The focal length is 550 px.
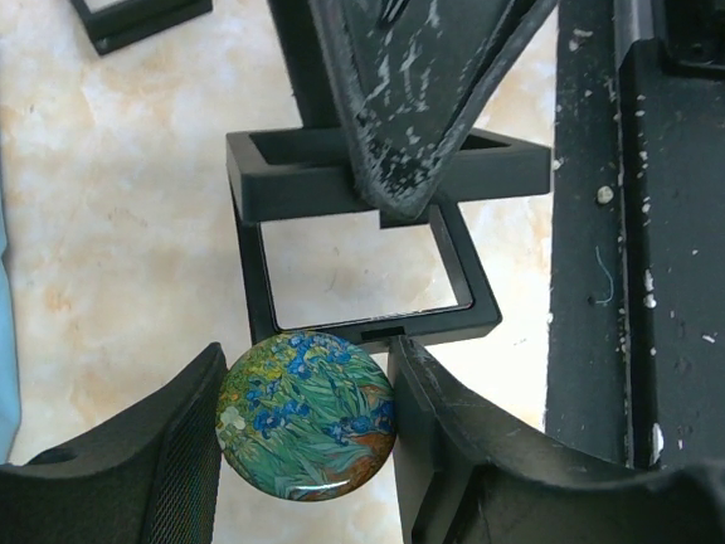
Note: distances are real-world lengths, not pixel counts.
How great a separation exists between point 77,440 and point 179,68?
0.247m

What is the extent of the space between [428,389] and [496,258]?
0.145m

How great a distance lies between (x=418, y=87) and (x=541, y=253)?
16.2 centimetres

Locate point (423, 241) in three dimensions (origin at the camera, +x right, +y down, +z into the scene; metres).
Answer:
(0.026, -0.014, 0.245)

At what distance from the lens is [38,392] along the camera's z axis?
0.206 metres

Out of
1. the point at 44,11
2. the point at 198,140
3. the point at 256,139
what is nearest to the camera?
the point at 256,139

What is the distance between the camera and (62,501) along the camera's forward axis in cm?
4.4

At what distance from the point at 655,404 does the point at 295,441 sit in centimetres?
16.4

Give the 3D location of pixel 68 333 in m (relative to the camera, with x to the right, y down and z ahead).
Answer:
(-0.123, 0.026, 0.217)

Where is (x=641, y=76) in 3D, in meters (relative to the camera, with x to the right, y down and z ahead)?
(0.141, -0.099, 0.289)

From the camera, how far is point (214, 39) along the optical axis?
11.41 inches

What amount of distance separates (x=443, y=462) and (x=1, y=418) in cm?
18.7

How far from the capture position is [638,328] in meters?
0.239

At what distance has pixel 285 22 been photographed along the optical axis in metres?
0.158

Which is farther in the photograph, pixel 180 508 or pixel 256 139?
pixel 256 139

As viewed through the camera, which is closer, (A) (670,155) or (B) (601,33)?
(A) (670,155)

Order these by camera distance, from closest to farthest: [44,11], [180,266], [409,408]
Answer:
[409,408] < [180,266] < [44,11]

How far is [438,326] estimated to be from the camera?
14.9cm

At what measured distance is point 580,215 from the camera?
271 millimetres

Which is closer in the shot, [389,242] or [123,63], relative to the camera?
[389,242]

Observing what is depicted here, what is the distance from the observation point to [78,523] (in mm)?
47

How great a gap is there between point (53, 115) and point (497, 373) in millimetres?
246

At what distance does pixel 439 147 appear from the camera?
105 mm
